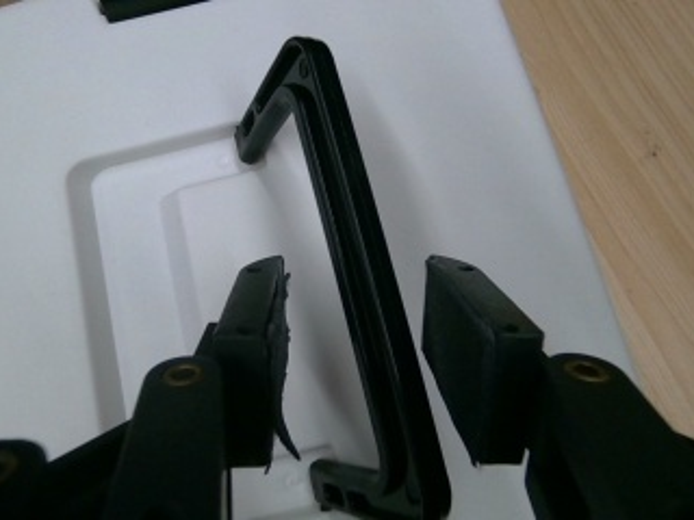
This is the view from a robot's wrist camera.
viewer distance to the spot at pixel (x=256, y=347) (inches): 2.8
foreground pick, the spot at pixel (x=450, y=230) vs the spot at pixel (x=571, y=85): spot at pixel (x=450, y=230)
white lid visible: yes
